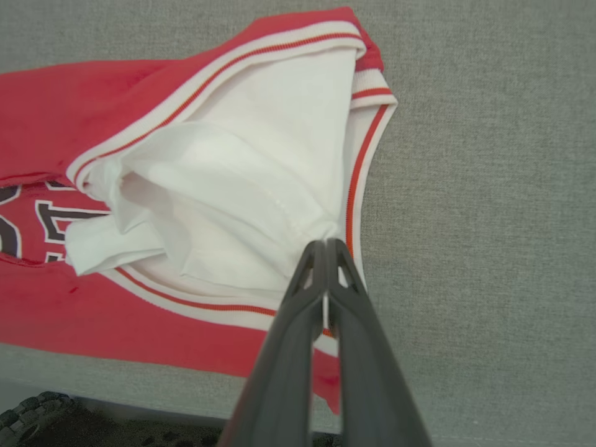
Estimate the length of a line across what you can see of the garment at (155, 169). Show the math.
True span: about 16.7 cm
Opposite edges: (155, 61), (155, 362)
Apparent span = 362 - 61 = 301 px
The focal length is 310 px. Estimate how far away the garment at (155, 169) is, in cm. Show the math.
Distance from the camera = focal length * true span / apparent span = 310 * 16.7 / 301 = 17.2 cm
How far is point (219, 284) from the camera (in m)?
0.154
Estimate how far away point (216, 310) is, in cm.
16.0
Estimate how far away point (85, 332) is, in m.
0.175
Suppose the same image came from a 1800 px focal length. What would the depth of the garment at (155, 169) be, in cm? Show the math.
Distance from the camera = focal length * true span / apparent span = 1800 * 16.7 / 301 = 99.9 cm
